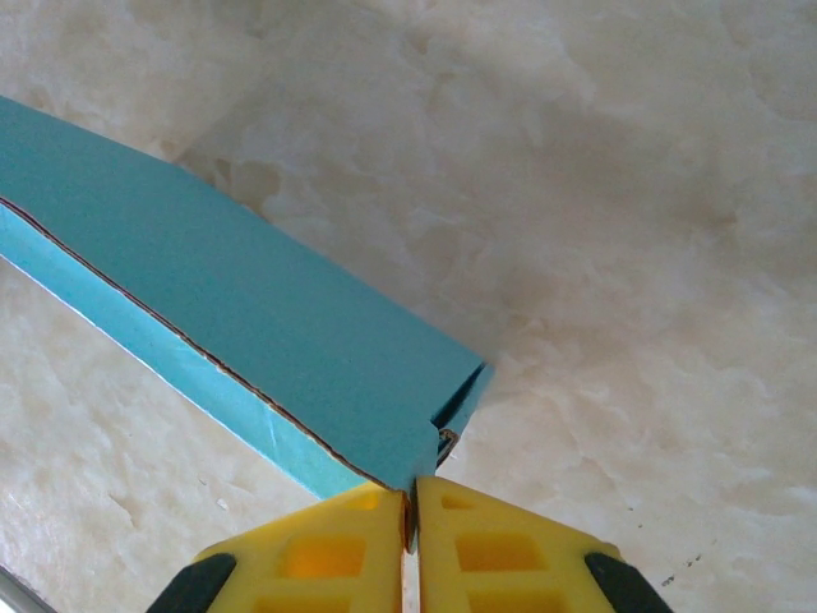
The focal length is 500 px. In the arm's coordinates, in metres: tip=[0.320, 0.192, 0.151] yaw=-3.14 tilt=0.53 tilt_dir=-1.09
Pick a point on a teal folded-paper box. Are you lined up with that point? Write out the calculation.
Teal folded-paper box: pixel (322, 373)
Spot straight below the gripper: (490, 393)
Error right in the picture ~ -0.021 m
Error up in the picture ~ 0.022 m
Picture right, in the arm's axes = (cos(yaw), sin(yaw)) = (cos(-3.14), sin(-3.14)) = (-1.000, -0.002)
Picture up, in the arm's axes = (-sin(yaw), cos(yaw)) = (0.002, -1.000)
Move = error right * picture right + error up * picture up = -0.021 * (-1.000, -0.002) + 0.022 * (0.002, -1.000) = (0.021, -0.022) m
New position = tip + move = (0.320, 0.192) + (0.021, -0.022) = (0.341, 0.170) m
Distance to move = sqrt(0.021**2 + (-0.022)**2) = 0.030 m
Lined up (within 0.02 m)? 0.030 >= 0.02, so no
